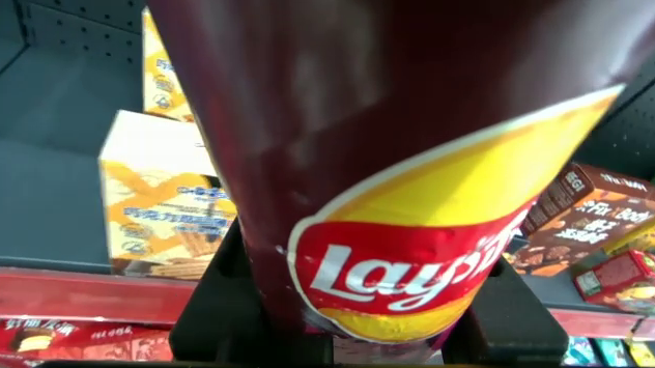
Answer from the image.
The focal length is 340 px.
Query: How much more remote from the camera is the brown box at x=596, y=210 than the surface at x=474, y=317?
Result: approx. 0.268 meters
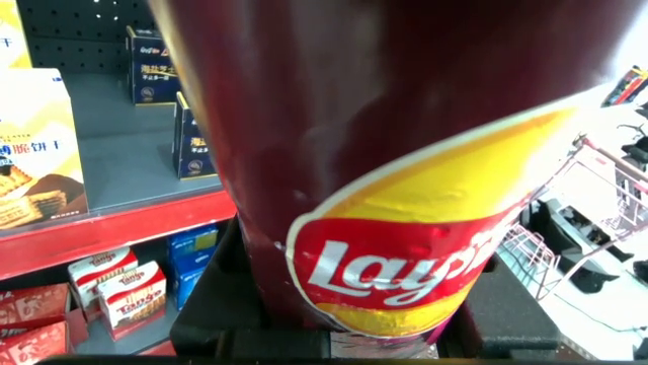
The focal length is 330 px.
Query: How much more remote from the camera is the surface at x=259, y=346 than the surface at x=214, y=87?
Result: approx. 0.026 meters
